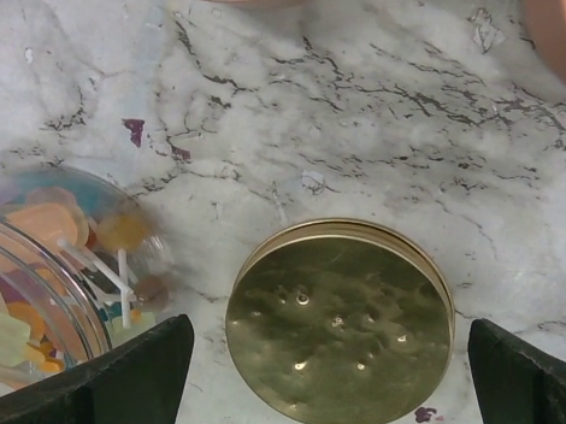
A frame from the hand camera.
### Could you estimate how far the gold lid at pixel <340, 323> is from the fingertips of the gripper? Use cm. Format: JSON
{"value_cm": 1.9}

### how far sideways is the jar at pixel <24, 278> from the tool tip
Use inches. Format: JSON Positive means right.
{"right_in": -3.8}

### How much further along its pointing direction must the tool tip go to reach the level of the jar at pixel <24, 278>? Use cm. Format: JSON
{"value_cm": 1.3}

